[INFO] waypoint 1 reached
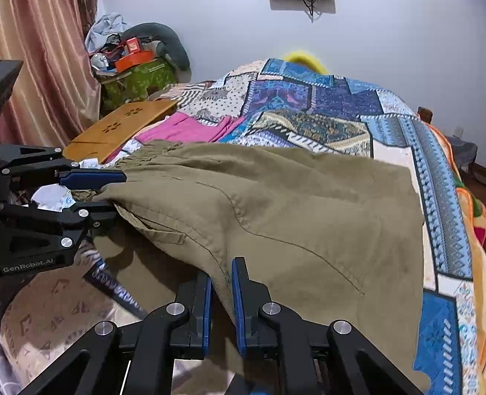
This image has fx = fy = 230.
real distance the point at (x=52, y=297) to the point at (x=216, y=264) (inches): 5.9
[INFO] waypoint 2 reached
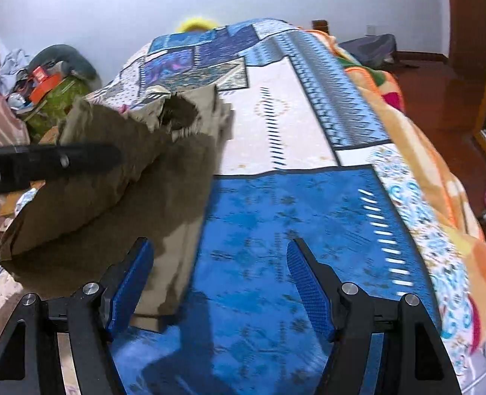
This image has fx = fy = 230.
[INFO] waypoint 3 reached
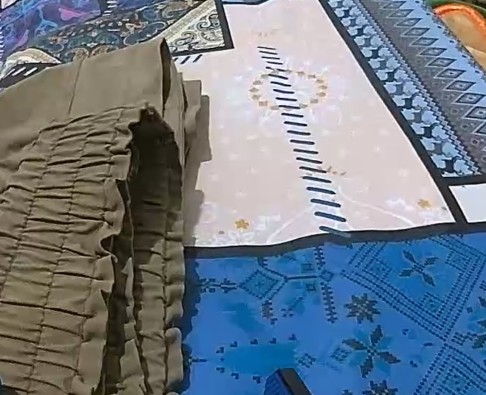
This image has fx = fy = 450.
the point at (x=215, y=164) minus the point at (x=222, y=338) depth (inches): 3.6
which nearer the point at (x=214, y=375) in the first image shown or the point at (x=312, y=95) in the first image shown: point at (x=214, y=375) in the first image shown
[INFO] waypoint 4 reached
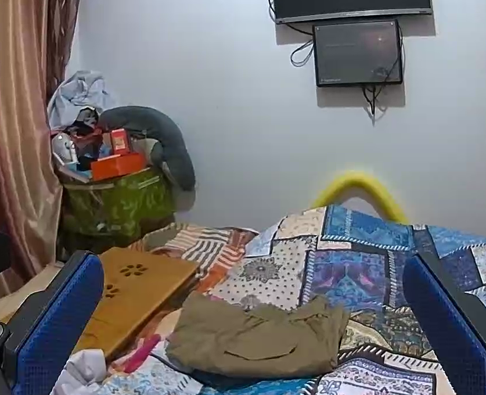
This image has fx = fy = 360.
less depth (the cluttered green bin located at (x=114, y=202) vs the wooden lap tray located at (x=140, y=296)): wooden lap tray
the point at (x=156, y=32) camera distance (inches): 72.4
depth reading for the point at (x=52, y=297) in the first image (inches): 5.1
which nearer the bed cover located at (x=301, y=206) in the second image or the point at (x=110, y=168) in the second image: point at (x=110, y=168) in the second image
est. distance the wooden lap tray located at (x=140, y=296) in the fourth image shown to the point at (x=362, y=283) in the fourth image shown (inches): 21.3
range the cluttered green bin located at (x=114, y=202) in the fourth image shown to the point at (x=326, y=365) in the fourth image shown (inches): 55.8
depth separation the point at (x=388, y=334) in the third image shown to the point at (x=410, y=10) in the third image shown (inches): 7.2
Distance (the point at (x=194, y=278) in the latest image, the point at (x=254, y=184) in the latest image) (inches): 34.5
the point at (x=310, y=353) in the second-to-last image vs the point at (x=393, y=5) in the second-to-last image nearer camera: point at (x=310, y=353) in the second-to-last image
